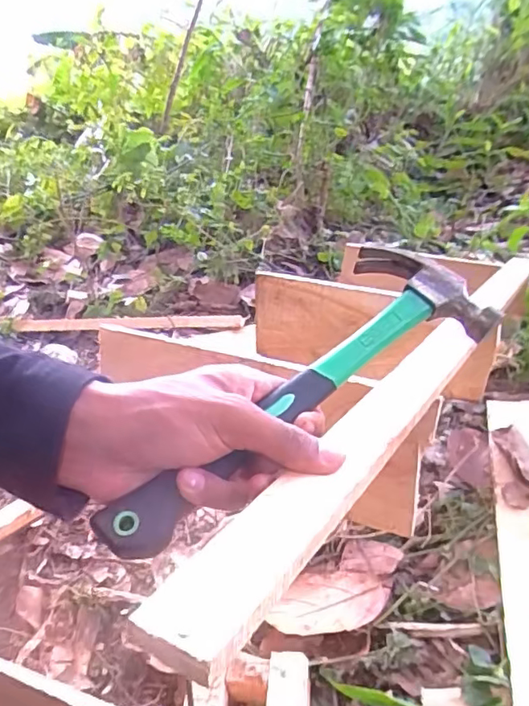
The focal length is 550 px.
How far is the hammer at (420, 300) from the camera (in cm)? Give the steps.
Edges: (91, 525), (462, 278)
Real size parallel to the image plane ≈ 25.5 cm
Size in pixels = √((462 − 91)² + (525 − 278)²) = 446 px
Depth = focal length × real size / size in pixels = 550 × 25.5 / 446 = 31.4 cm
